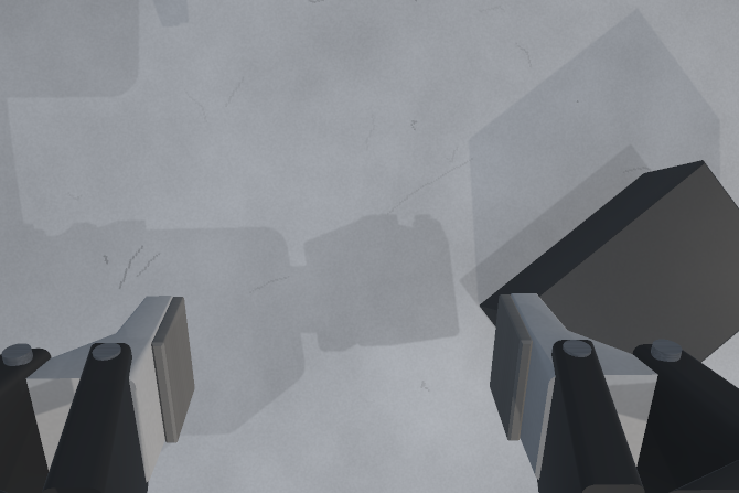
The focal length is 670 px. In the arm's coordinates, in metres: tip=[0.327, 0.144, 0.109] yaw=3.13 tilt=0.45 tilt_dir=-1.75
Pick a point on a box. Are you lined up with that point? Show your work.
Box: pixel (646, 266)
Spot straight below the gripper: (324, 313)
Offset right in the picture ≈ 0.086 m
Offset up in the picture ≈ 0.015 m
Picture right, in the arm's axes = (cos(yaw), sin(yaw)) = (cos(3.13), sin(3.13)) = (-1.000, 0.012)
Picture up, in the arm's axes = (-sin(yaw), cos(yaw)) = (-0.012, -1.000)
Move = offset right × picture right + offset up × picture up = 0.086 × (-1.000, 0.012) + 0.015 × (-0.012, -1.000) = (-0.086, -0.014) m
Target = tip + move = (0.327, 0.144) + (-0.086, -0.014) = (0.241, 0.130) m
Distance to move = √((-0.086)² + (-0.014)²) = 0.087 m
Lined up (within 0.02 m)? 0.087 ≥ 0.02, so no
